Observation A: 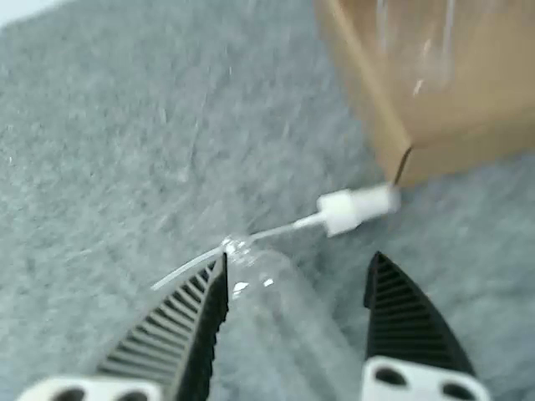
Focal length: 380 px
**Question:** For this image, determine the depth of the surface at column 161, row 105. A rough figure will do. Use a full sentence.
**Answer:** The range from the camera to the surface at column 161, row 105 is 9 inches.

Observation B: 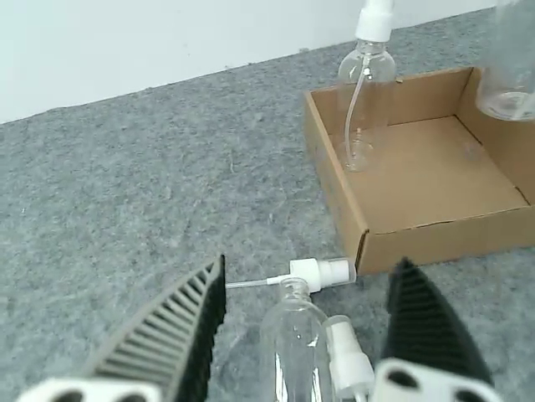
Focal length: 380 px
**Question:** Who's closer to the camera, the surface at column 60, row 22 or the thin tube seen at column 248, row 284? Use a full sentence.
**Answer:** The nearer to the camera, of the surface at column 60, row 22 and the thin tube seen at column 248, row 284, is the thin tube seen at column 248, row 284.

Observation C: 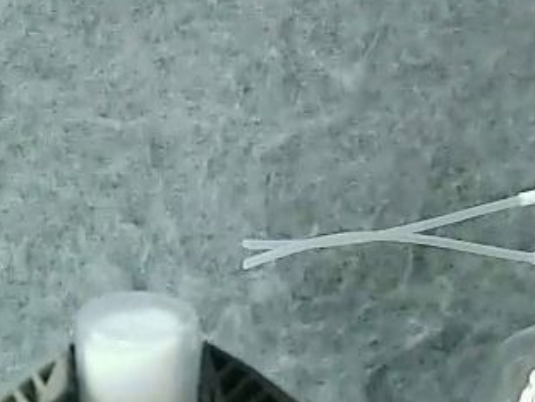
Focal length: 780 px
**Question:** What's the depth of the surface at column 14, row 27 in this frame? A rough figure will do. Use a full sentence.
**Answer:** The surface at column 14, row 27 has a depth from the camera of 9 inches.

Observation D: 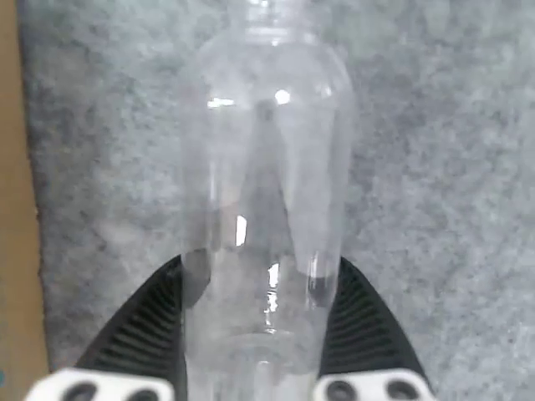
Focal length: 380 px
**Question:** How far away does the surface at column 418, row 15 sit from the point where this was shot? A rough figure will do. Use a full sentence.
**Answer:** Along the camera's viewing axis, the surface at column 418, row 15 is 5 inches out.

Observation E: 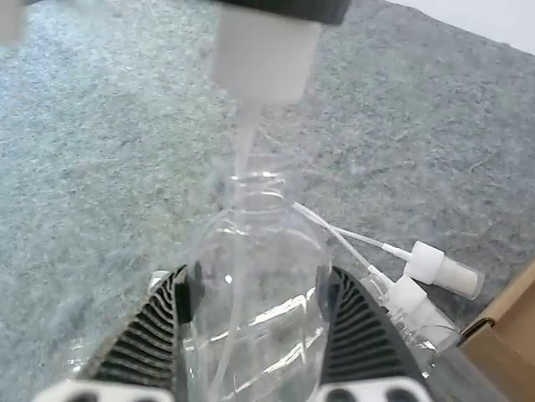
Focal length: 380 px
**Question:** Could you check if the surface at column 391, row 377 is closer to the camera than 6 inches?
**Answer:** yes

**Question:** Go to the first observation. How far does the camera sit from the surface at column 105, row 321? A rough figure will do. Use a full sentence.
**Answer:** The distance from the camera to the surface at column 105, row 321 is 8 inches.

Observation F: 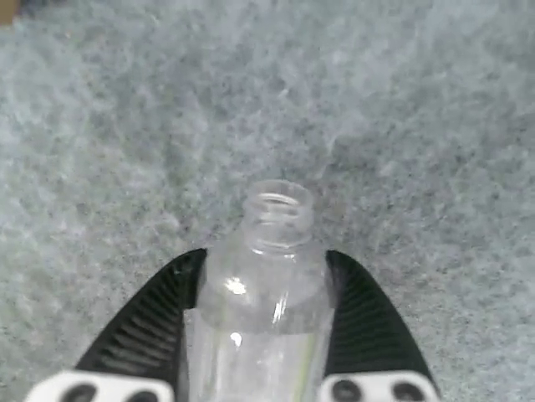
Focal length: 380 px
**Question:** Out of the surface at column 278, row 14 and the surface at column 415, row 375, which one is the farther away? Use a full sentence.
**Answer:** Comparing how far the surface at column 278, row 14 and the surface at column 415, row 375 are from the camera, the farther is the surface at column 278, row 14.

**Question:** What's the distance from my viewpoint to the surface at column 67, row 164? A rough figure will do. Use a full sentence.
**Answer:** Seen from the camera, the surface at column 67, row 164 lies at a depth of 5 inches.

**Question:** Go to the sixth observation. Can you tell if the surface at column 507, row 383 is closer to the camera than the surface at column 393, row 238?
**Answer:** no

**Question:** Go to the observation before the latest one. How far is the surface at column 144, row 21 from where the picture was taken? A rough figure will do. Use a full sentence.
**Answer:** By my estimate, the surface at column 144, row 21 is 16 inches from the camera.

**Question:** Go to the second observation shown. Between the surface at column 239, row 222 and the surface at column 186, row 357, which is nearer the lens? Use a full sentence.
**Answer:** Looking at the surface at column 186, row 357 and the surface at column 239, row 222, what sits nearer the lens is the surface at column 186, row 357.

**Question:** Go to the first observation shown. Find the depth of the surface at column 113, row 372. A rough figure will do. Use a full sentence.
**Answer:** The camera sees the surface at column 113, row 372 at a depth of 3 inches.

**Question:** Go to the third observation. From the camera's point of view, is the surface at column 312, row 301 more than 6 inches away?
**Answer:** yes

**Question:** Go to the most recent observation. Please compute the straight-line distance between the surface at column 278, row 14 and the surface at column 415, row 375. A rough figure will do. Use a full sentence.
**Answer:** Between the surface at column 278, row 14 and the surface at column 415, row 375, the distance is 4 inches.

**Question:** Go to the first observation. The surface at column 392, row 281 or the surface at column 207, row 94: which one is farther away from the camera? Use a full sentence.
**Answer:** Comparing the surface at column 392, row 281 with the surface at column 207, row 94, the object at greater depth is the surface at column 207, row 94.

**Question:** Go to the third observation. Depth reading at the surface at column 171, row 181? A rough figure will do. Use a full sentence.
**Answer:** The distance from the camera to the surface at column 171, row 181 is 9 inches.

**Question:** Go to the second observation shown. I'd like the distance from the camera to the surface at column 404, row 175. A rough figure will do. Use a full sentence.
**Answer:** The depth of the surface at column 404, row 175 is 14 inches.

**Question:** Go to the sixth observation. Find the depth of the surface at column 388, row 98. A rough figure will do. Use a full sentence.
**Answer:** Relative to the camera, the surface at column 388, row 98 sits at a depth of 4 inches.

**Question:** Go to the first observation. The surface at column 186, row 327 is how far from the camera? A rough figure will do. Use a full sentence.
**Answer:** In camera coordinates, the surface at column 186, row 327 has a depth of 3 inches.

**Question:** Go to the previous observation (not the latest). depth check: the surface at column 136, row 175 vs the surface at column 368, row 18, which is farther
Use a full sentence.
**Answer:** Between the surface at column 368, row 18 and the surface at column 136, row 175, the one that lies farther from the camera is the surface at column 368, row 18.

